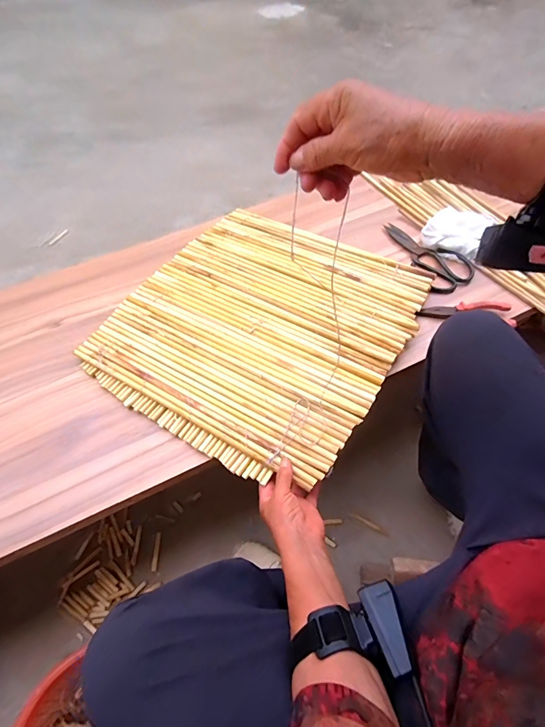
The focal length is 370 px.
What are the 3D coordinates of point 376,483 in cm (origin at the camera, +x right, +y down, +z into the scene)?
(20.3, 23.4, 73.0)

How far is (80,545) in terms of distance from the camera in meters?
0.702

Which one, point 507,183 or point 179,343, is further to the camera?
point 179,343

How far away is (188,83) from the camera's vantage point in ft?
5.674

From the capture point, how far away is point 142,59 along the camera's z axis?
5.585 ft

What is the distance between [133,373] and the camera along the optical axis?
1.905 ft

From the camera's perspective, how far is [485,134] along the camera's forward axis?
22.5 cm

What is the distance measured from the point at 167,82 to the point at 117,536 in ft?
6.187

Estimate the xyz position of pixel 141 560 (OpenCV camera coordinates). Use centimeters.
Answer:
(-24.6, 37.0, 70.0)

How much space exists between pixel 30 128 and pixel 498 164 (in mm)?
1882

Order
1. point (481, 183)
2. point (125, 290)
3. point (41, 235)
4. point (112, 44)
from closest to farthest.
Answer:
1. point (481, 183)
2. point (125, 290)
3. point (41, 235)
4. point (112, 44)

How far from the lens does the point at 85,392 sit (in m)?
0.585

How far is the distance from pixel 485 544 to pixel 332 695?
8.22 inches

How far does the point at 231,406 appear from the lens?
54.4 cm

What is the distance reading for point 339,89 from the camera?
257 mm

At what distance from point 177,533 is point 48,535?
290mm

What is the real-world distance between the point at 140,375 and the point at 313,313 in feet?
0.961

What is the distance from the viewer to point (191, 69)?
69.11 inches

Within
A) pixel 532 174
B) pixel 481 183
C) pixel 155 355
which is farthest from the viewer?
pixel 155 355

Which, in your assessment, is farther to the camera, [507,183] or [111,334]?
[111,334]

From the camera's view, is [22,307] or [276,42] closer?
[22,307]

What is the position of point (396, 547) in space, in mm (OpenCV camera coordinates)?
(224, 333, 677)

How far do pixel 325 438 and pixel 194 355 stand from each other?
24.4 cm
